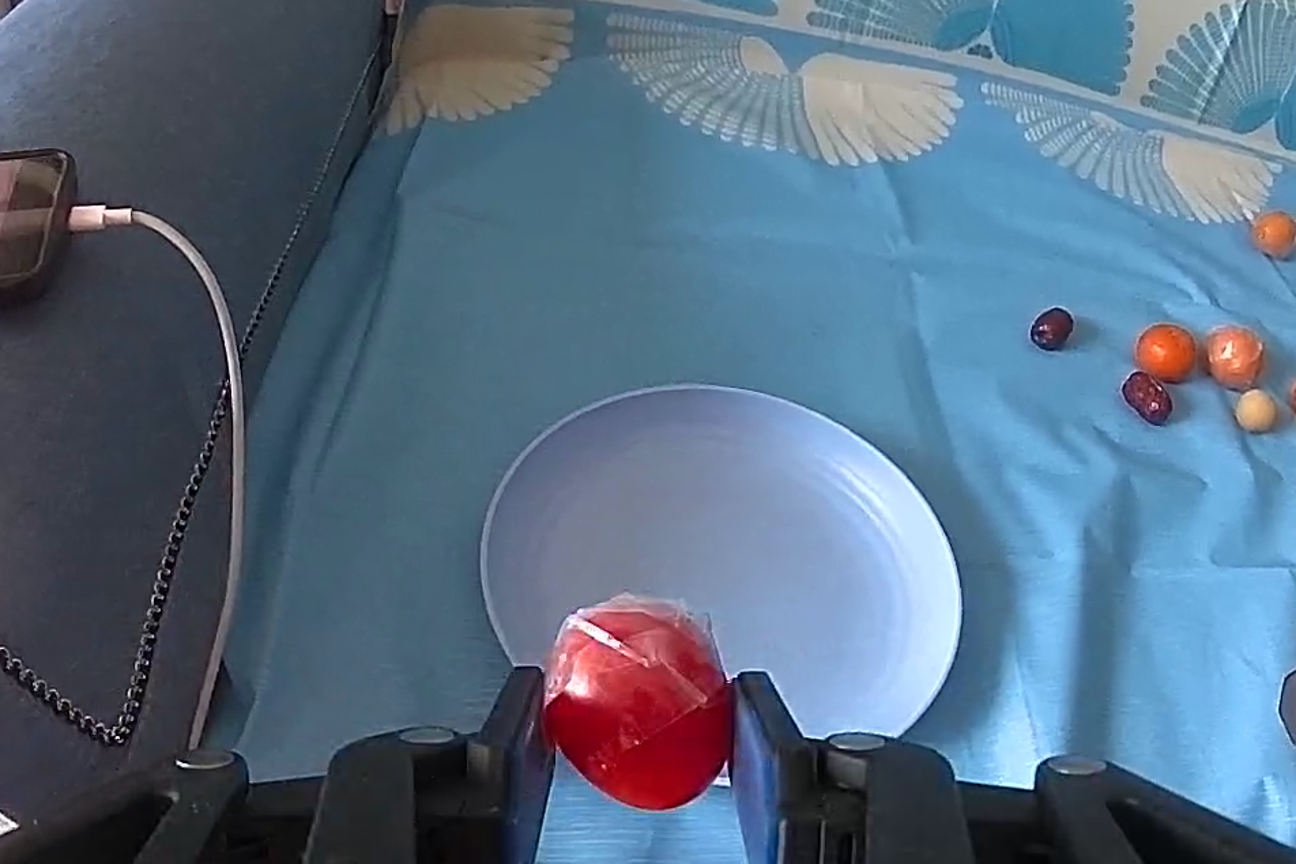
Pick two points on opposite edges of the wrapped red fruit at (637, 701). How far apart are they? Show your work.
True span: about 3.1 cm
Edge pixels: (637, 597), (637, 808)
Span in pixels = 808 - 597 = 211 px
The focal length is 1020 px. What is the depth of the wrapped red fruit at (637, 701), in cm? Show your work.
Depth = focal length * true span / span in pixels = 1020 * 3.1 / 211 = 15.0 cm
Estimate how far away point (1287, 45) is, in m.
0.711
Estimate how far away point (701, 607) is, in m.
0.416
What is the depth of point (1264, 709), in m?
0.402
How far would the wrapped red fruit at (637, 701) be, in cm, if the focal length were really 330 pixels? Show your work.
Depth = focal length * true span / span in pixels = 330 * 3.1 / 211 = 4.8 cm
